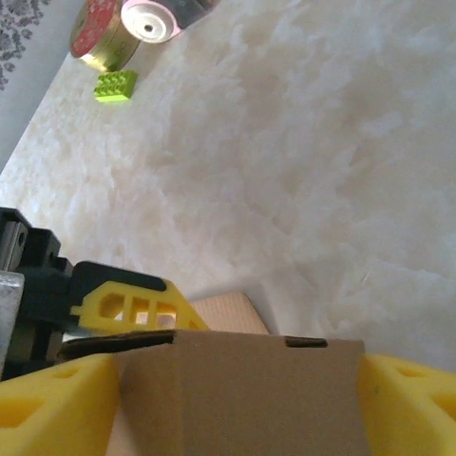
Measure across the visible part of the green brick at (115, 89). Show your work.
Physical size ≈ 3.4 cm
Opposite edges: (115, 71), (115, 102)
Size in pixels = 102 - 71 = 31 px
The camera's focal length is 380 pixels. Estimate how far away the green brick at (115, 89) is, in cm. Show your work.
Distance from the camera = focal length * physical size / size in pixels = 380 * 3.4 / 31 = 41.7 cm
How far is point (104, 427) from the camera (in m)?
0.089
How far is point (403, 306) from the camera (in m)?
0.200
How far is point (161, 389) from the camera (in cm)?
8.2
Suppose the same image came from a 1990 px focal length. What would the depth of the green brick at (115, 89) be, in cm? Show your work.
Distance from the camera = focal length * physical size / size in pixels = 1990 * 3.4 / 31 = 218.3 cm
